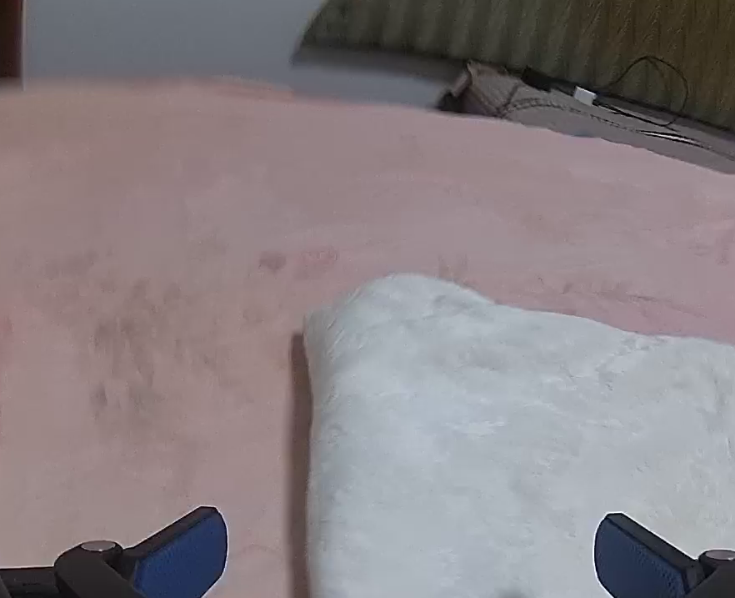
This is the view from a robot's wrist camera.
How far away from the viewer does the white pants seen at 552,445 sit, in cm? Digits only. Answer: 20.9
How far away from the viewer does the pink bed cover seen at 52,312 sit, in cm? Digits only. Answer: 27.0
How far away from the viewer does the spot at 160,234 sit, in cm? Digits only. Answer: 36.0
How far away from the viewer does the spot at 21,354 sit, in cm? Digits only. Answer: 24.0
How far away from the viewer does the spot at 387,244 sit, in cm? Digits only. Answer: 39.8
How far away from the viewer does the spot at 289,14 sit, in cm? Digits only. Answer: 134.7
